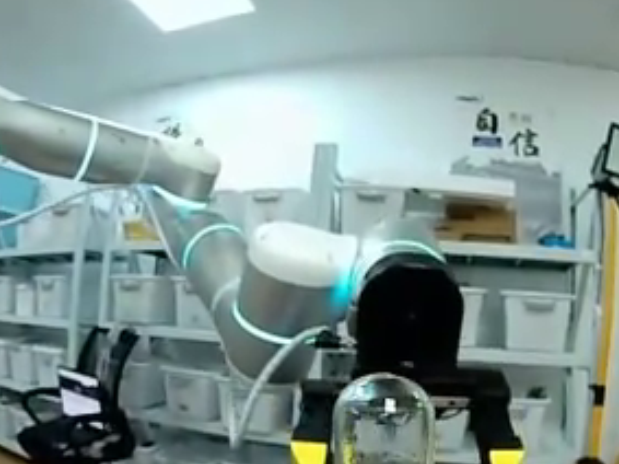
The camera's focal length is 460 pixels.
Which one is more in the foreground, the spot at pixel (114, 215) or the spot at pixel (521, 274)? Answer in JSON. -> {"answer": "spot at pixel (521, 274)"}
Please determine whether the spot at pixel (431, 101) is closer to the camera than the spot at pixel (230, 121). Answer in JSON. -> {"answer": true}
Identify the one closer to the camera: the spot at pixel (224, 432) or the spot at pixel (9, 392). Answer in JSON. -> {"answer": "spot at pixel (224, 432)"}
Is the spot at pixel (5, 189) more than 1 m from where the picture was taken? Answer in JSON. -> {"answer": true}
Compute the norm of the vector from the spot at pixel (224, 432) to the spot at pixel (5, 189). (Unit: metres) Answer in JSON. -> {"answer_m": 2.61}
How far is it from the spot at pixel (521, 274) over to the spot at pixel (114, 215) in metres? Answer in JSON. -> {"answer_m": 2.15}
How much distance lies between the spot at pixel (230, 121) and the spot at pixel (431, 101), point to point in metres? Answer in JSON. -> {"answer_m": 1.24}
